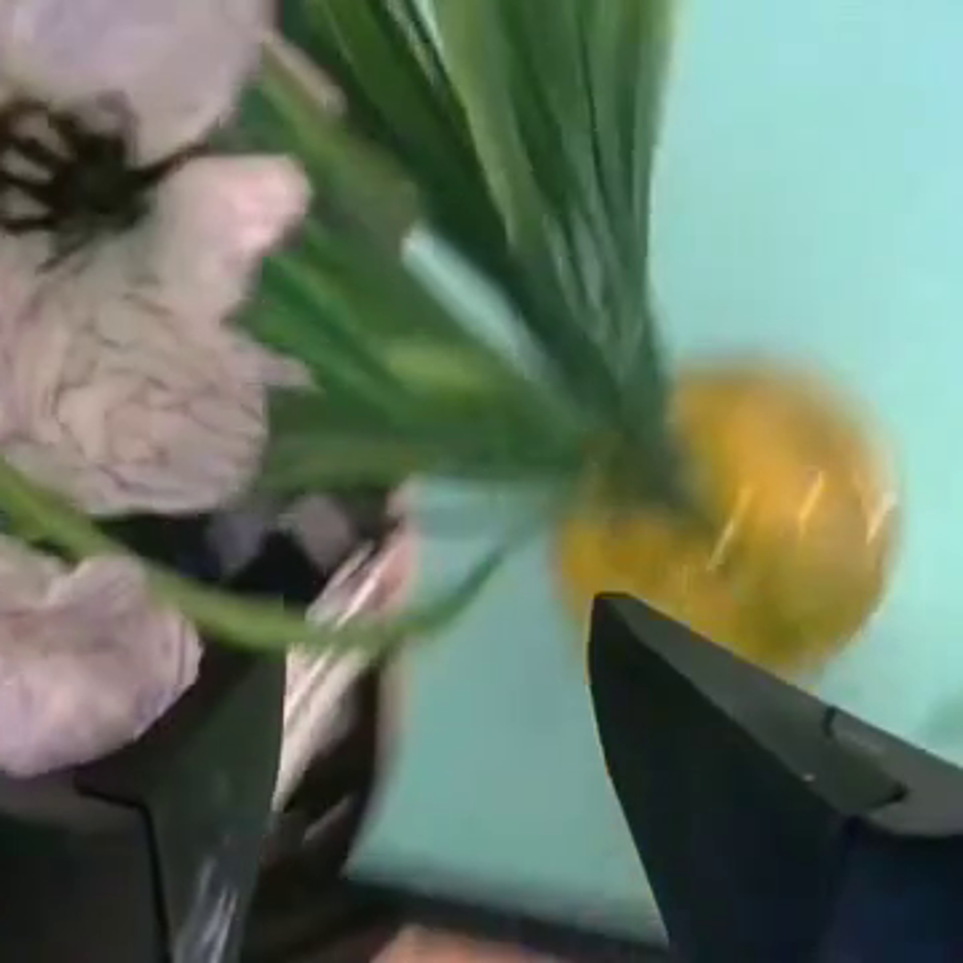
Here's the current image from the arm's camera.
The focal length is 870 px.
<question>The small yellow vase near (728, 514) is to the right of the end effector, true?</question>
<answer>yep</answer>
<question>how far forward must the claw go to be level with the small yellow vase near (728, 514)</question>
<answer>0.065 metres</answer>
